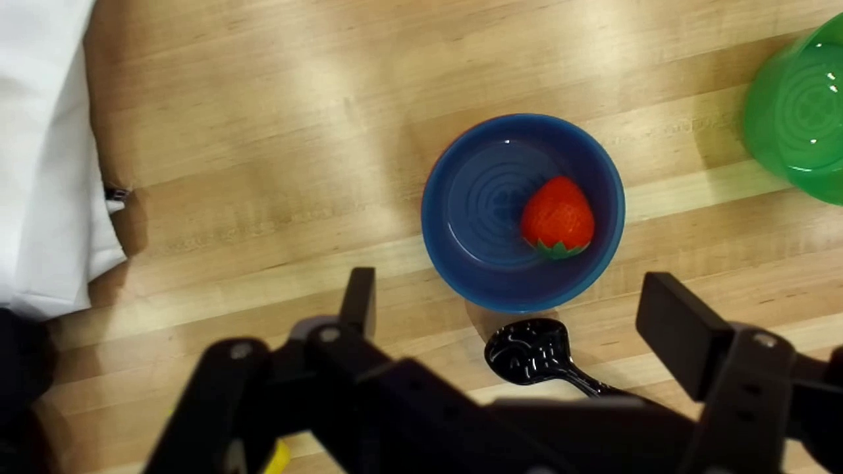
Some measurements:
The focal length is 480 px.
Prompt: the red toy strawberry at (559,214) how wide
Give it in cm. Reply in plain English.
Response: For the red toy strawberry at (559,214), the width is 4.4 cm.

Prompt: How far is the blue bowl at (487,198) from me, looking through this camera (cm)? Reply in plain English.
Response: The depth of the blue bowl at (487,198) is 32.2 cm.

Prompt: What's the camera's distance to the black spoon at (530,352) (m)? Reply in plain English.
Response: The camera is separated from the black spoon at (530,352) by 0.345 m.

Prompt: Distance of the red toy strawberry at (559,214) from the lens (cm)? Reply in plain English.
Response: From the lens, the red toy strawberry at (559,214) is about 28.5 cm away.

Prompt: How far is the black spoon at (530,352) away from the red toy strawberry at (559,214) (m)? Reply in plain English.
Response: The real-world distance between the black spoon at (530,352) and the red toy strawberry at (559,214) is approximately 0.113 m.

